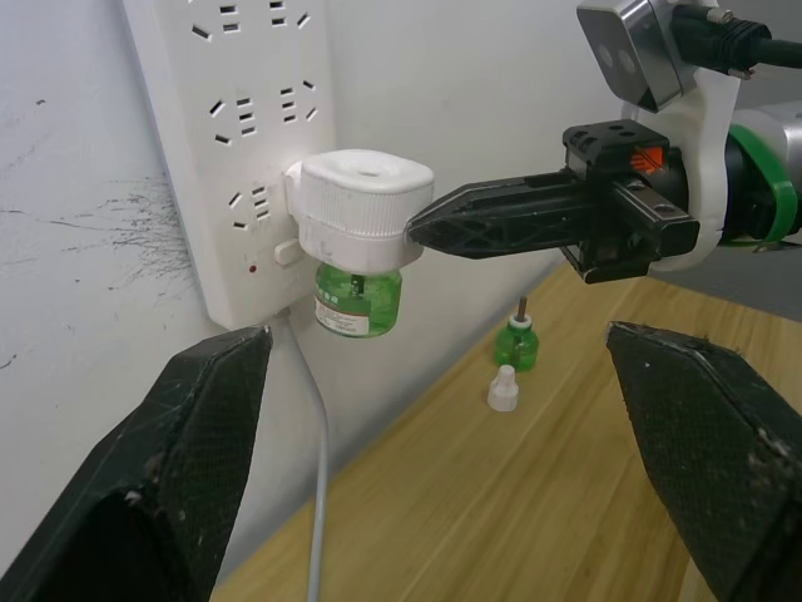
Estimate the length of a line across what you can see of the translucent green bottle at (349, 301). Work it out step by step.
Physical span: about 3.7 cm
Opposite edges: (316, 298), (398, 307)
Apparent span = sqrt((398 - 316)^2 + (307 - 298)^2) = 82 px
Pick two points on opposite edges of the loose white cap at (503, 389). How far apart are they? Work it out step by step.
Physical span: about 3.6 cm
Opposite edges: (503, 365), (503, 411)
Apparent span = 411 - 365 = 46 px
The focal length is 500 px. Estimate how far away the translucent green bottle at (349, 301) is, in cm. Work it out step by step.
Distance from the camera = focal length * physical span / apparent span = 500 * 3.7 / 82 = 22.6 cm
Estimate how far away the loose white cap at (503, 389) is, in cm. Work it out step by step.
Distance from the camera = focal length * physical span / apparent span = 500 * 3.6 / 46 = 39.1 cm
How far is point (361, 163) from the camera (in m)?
0.202
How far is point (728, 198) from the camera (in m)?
0.194
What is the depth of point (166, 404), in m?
0.068
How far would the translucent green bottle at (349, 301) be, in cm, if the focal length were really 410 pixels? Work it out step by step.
Distance from the camera = focal length * physical span / apparent span = 410 * 3.7 / 82 = 18.5 cm
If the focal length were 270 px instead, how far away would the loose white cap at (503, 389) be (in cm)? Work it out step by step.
Distance from the camera = focal length * physical span / apparent span = 270 * 3.6 / 46 = 21.1 cm
